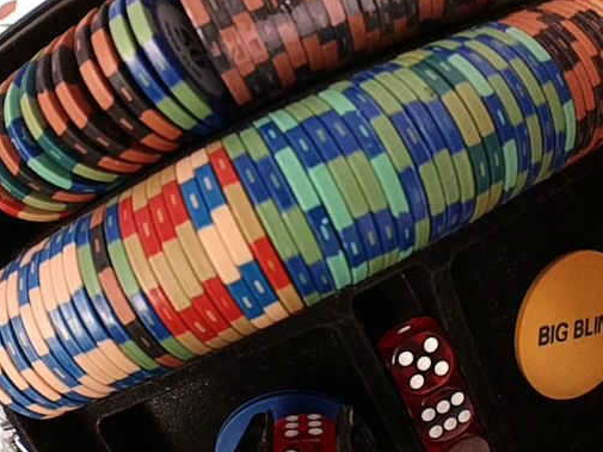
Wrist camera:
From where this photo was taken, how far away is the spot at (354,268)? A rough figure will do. 73 millimetres
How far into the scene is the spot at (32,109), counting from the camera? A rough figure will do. 69 millimetres
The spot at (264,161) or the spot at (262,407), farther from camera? the spot at (262,407)
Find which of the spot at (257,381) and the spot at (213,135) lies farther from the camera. the spot at (257,381)
